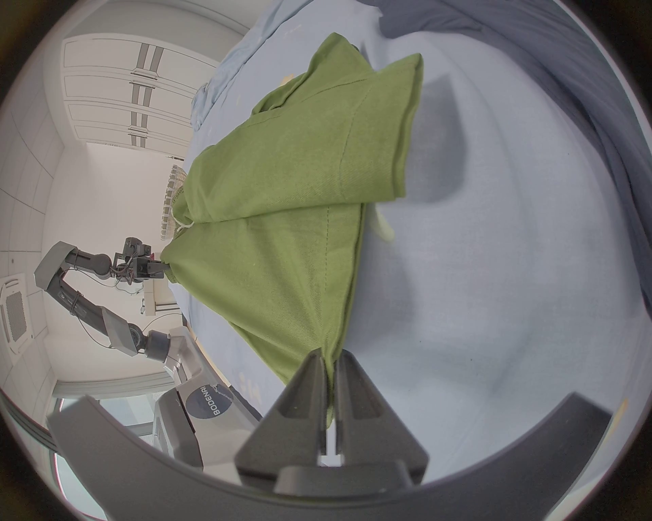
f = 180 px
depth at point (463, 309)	64 mm
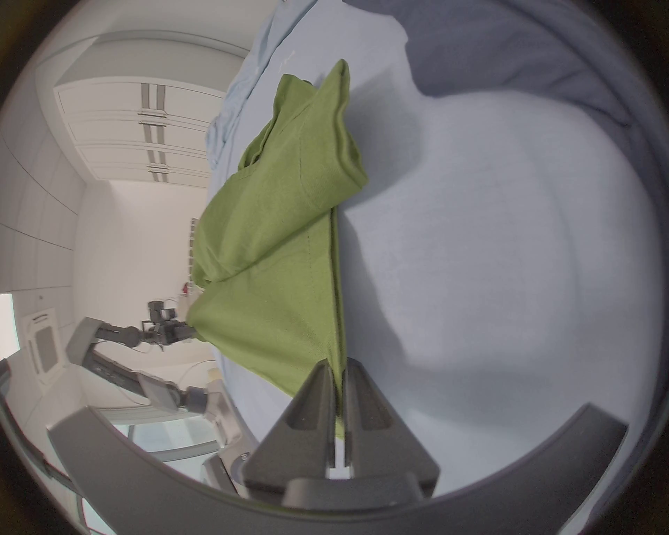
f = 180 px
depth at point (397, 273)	72 mm
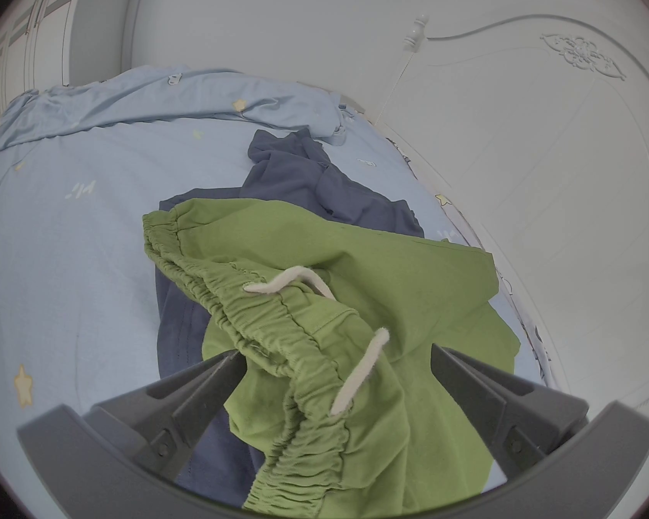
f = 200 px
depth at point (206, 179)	233 mm
